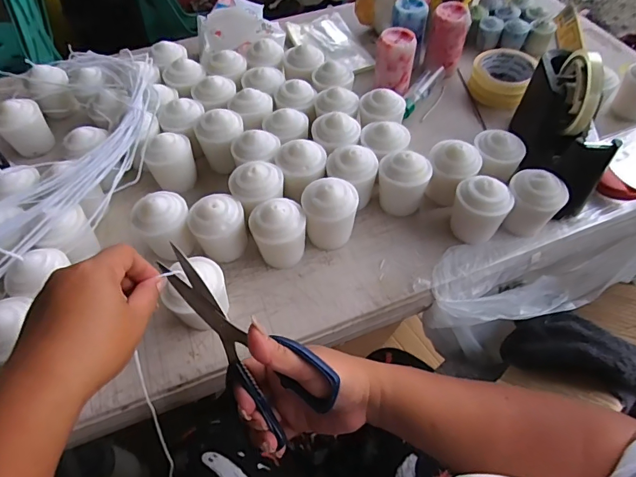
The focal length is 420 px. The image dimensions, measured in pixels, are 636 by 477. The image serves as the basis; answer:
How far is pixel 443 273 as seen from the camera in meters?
0.45

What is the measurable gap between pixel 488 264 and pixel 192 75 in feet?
1.49

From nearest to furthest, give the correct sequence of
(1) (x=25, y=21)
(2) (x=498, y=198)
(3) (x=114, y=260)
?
(3) (x=114, y=260) → (2) (x=498, y=198) → (1) (x=25, y=21)

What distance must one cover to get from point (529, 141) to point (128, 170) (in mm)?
480

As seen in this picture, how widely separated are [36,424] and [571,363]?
547mm

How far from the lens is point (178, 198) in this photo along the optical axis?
44.7cm

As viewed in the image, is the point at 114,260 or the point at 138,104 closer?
the point at 114,260

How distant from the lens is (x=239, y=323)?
431 mm

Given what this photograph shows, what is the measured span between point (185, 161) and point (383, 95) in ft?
0.84

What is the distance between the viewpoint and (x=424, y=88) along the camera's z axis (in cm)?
61.8

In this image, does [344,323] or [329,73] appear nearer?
[344,323]

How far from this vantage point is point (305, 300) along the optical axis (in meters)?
0.44

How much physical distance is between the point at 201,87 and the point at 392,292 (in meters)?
0.36

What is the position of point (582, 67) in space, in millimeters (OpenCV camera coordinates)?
(278, -179, 447)

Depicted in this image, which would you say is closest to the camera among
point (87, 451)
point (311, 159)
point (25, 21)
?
point (311, 159)

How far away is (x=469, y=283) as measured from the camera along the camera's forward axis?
46.4 cm

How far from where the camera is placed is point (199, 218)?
16.83 inches

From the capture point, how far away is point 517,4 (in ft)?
2.29

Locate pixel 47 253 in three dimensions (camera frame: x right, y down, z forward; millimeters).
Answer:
(-256, 15, 402)

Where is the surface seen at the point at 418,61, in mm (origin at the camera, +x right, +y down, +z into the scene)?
(162, -284, 683)

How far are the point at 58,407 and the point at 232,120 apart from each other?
0.37 metres

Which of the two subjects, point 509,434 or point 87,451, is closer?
point 509,434

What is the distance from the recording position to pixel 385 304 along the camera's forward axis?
43.9 cm
